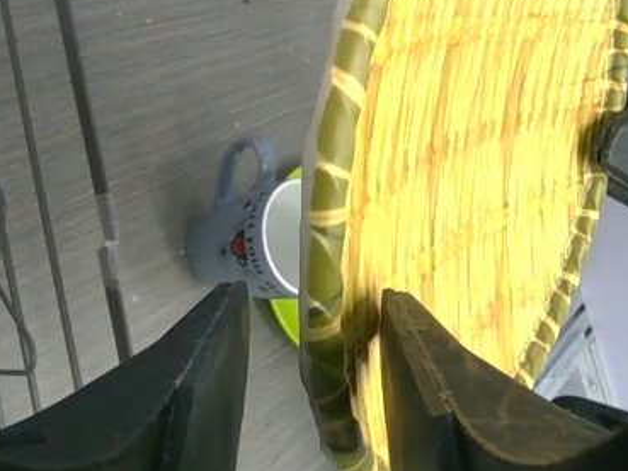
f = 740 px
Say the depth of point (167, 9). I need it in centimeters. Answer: Estimated at 47.9cm.
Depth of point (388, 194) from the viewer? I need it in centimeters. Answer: Its depth is about 15.3cm.
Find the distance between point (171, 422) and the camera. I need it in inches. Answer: Its depth is about 3.3in.
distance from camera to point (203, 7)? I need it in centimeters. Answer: Estimated at 50.1cm.
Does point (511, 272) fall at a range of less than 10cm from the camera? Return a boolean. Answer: False
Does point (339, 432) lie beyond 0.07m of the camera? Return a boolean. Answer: True
